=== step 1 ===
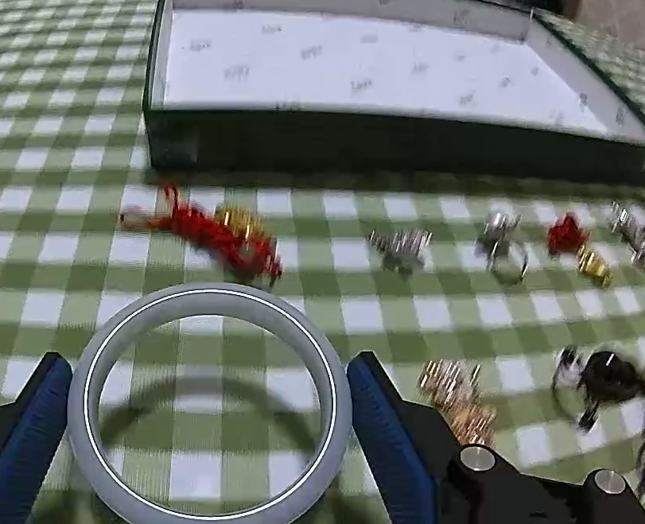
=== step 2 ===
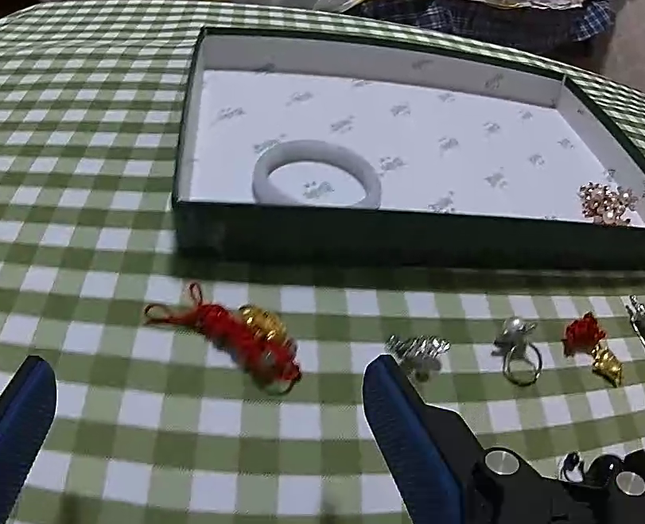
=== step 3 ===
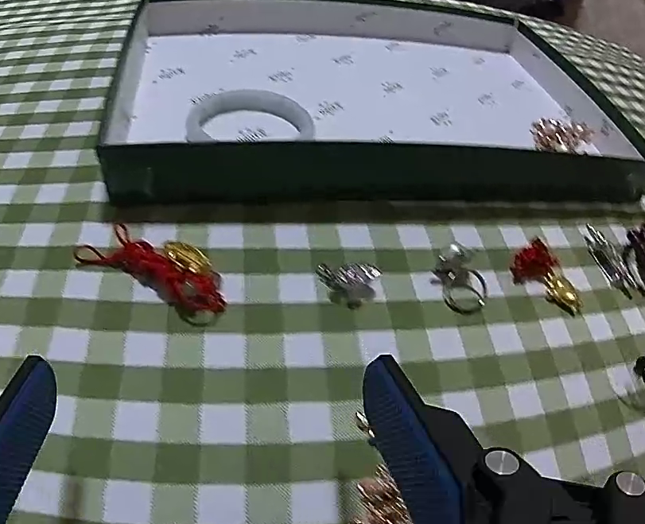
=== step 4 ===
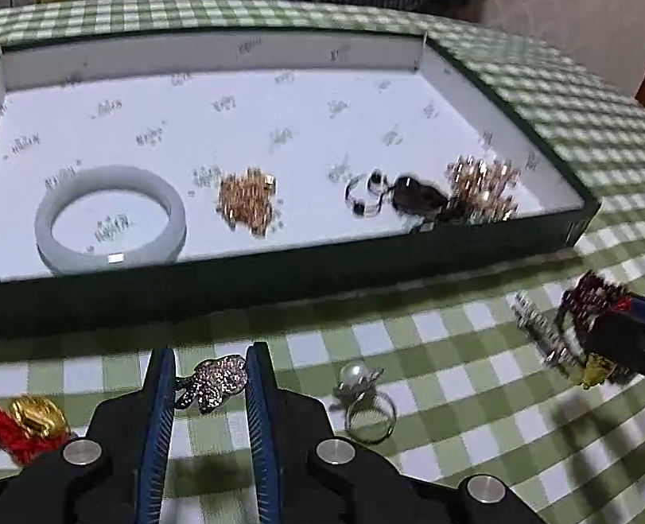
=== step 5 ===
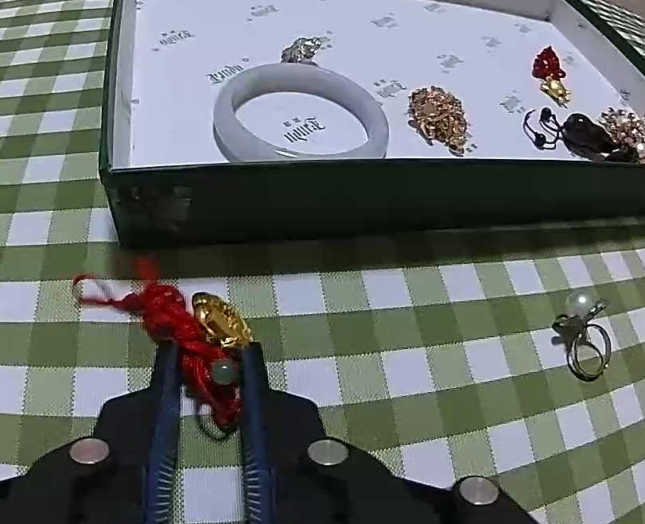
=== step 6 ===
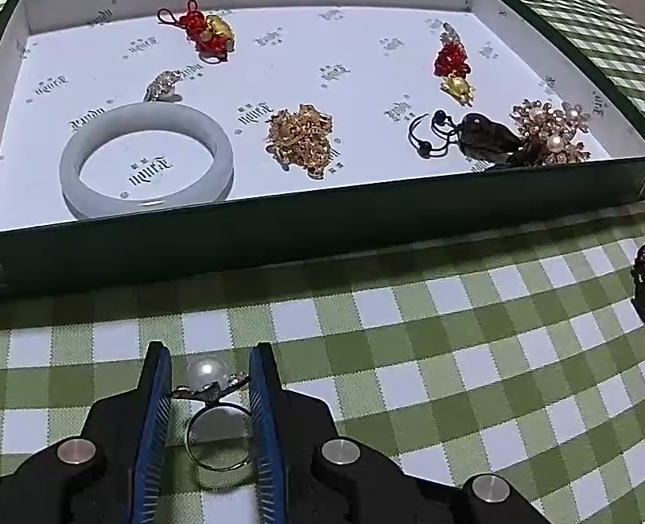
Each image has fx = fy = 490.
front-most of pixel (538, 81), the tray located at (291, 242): the tray located at (291, 242)
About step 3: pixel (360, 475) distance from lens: 15.0 cm
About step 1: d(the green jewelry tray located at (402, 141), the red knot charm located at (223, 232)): 9.6 cm
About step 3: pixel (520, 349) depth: 19.3 cm
